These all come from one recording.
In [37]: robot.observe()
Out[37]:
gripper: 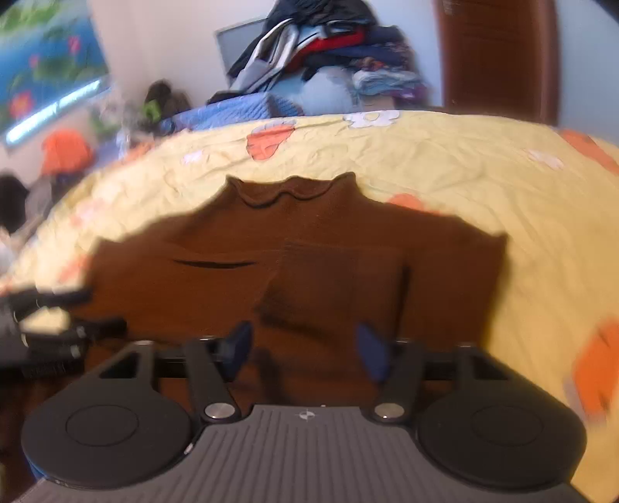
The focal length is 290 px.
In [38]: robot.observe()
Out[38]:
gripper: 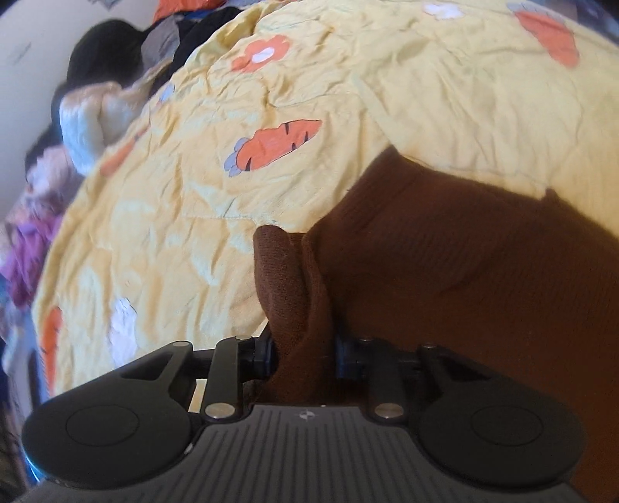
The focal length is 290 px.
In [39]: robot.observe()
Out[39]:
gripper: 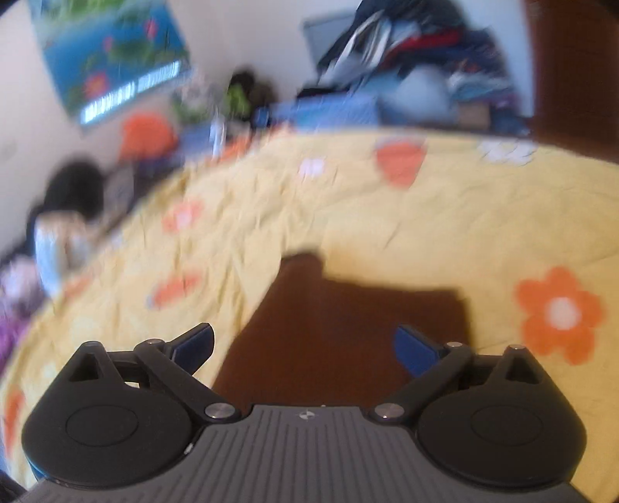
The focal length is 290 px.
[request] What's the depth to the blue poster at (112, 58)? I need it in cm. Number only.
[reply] 139.6
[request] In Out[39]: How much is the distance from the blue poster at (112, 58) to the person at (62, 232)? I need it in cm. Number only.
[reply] 192.8
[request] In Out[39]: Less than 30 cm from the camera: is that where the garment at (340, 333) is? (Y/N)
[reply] Y.
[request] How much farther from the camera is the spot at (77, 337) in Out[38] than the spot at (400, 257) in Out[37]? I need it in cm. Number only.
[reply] 8.3
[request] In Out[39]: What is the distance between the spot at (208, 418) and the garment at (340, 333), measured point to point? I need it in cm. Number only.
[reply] 18.6
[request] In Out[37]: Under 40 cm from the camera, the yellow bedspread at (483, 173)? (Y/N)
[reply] Y.
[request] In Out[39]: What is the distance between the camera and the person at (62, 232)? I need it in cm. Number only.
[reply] 52.5
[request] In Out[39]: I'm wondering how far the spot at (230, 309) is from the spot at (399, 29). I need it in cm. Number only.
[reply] 180.0
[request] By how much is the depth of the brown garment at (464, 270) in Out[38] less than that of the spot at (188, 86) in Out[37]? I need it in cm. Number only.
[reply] 208.6
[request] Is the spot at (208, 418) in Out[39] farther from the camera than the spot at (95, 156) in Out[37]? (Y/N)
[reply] N.
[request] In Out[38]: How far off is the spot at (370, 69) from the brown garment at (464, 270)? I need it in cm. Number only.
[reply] 22.3
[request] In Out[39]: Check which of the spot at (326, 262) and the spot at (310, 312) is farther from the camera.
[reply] spot at (326, 262)
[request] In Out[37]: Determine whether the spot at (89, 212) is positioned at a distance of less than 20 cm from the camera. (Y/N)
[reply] N.
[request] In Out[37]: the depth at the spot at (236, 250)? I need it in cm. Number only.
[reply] 25.9
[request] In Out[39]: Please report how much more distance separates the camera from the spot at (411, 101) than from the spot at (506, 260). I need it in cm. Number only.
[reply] 121.4
